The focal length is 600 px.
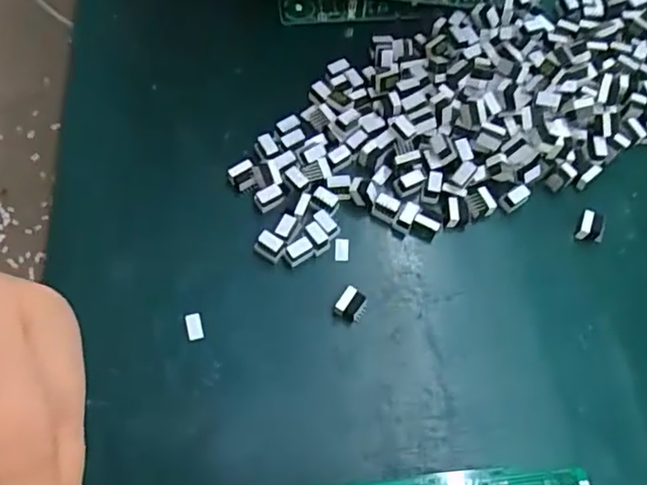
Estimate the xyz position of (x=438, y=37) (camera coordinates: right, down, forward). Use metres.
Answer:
(0.064, -0.114, 0.337)

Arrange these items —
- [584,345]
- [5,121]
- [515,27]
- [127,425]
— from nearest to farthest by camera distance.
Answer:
1. [127,425]
2. [584,345]
3. [515,27]
4. [5,121]

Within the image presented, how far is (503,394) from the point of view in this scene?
27.1 cm

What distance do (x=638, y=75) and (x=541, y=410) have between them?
201mm

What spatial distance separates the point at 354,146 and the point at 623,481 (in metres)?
0.197

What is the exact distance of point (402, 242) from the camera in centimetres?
30.5

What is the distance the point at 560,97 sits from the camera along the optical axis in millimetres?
312

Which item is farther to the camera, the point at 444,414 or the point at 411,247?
the point at 411,247

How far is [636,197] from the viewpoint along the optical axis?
0.315m

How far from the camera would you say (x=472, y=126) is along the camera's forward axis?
30.9cm

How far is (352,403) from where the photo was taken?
26.3cm

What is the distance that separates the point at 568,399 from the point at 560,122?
138mm

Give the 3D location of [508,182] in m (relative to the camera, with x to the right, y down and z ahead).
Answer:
(0.094, -0.031, 0.308)

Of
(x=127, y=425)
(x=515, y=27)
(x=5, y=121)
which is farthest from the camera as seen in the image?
(x=5, y=121)

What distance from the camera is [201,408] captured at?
0.260 m

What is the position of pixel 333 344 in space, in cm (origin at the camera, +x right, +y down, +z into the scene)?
(0.4, 4.6, 27.5)

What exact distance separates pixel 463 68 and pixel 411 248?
0.102 m

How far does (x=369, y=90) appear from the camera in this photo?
32.5 cm

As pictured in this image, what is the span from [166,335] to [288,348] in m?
0.055

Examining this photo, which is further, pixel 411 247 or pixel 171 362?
pixel 411 247

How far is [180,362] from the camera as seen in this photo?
268 mm
